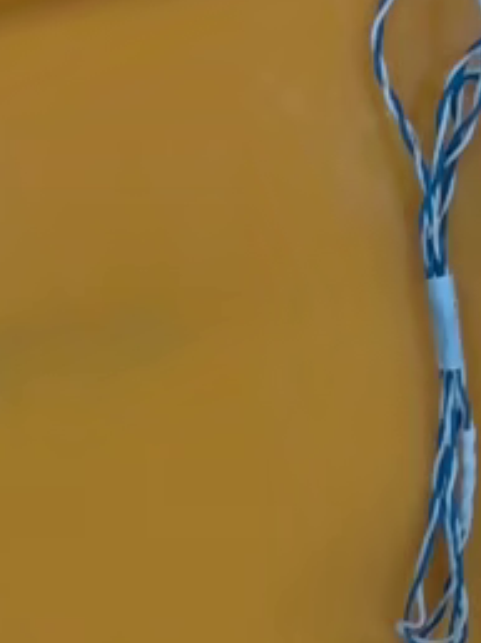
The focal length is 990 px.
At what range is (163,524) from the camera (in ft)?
0.69

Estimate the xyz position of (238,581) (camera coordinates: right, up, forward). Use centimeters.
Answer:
(0.0, -5.8, 21.5)

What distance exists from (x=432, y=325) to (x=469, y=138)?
38 mm

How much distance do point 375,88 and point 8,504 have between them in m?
0.12

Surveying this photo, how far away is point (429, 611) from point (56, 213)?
0.394ft

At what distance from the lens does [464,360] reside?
216mm

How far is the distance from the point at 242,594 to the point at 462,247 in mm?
89

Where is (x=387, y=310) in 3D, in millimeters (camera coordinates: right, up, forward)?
(31, 2, 213)

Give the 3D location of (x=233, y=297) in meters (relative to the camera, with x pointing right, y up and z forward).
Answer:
(-0.002, 0.004, 0.209)

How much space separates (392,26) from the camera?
208 mm

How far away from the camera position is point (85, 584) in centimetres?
21.1

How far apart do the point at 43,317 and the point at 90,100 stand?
0.04 meters

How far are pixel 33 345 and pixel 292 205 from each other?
0.06 metres

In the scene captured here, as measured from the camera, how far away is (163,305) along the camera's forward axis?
0.21 metres

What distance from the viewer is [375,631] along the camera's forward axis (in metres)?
0.22

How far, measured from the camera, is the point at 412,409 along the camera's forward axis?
0.707 feet

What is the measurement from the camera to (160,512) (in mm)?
211

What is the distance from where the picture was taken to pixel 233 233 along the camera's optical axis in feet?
0.68
